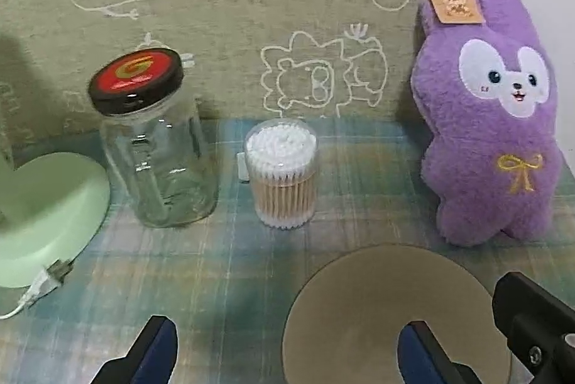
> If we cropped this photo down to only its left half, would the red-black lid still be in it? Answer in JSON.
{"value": "yes"}
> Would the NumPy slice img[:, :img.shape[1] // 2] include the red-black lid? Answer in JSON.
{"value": "yes"}
